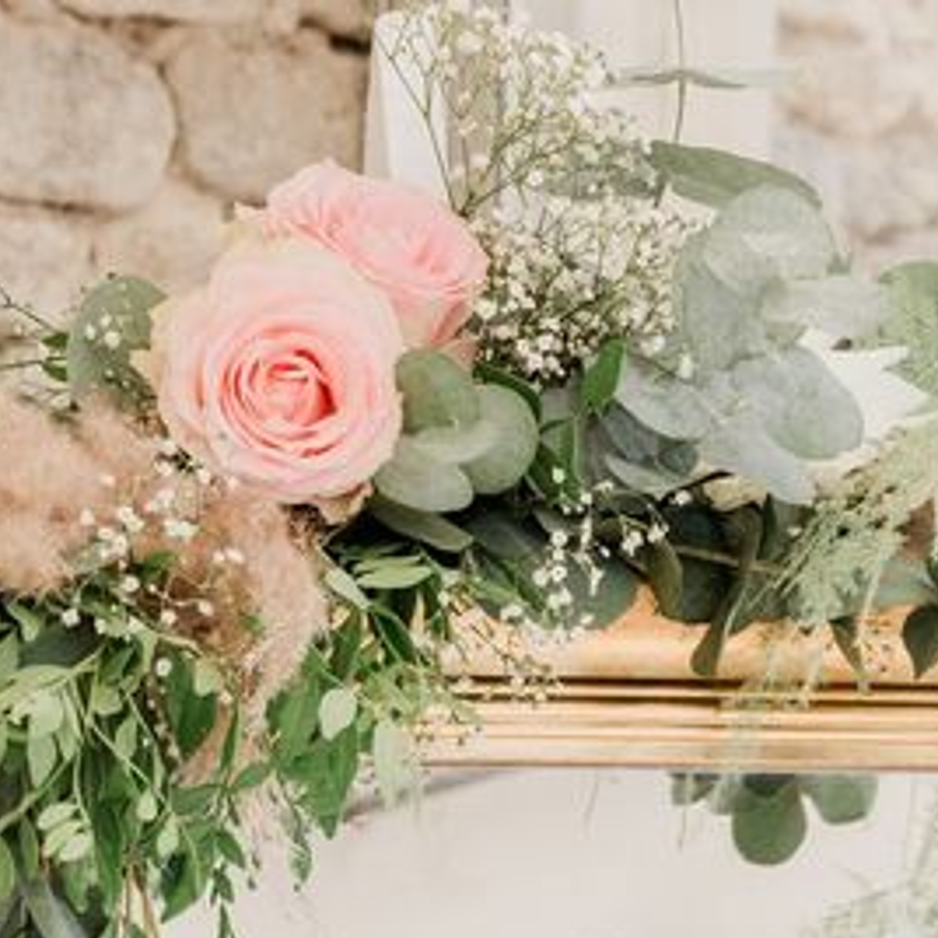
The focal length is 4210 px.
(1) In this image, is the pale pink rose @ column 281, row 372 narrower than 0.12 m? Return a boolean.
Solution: True
